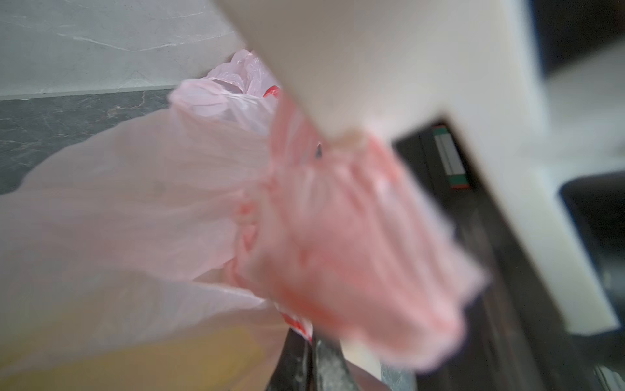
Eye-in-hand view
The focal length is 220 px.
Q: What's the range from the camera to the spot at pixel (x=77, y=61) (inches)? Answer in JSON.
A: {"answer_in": 15.1}
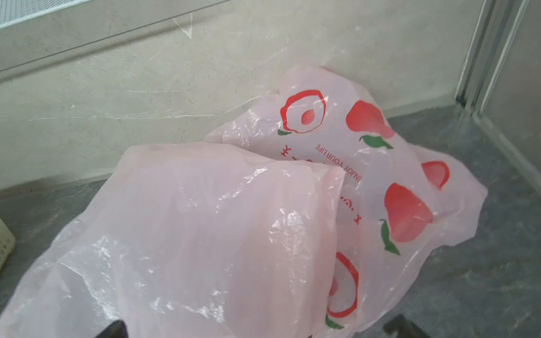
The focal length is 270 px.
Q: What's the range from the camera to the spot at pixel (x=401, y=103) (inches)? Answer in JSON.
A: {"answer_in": 19.0}
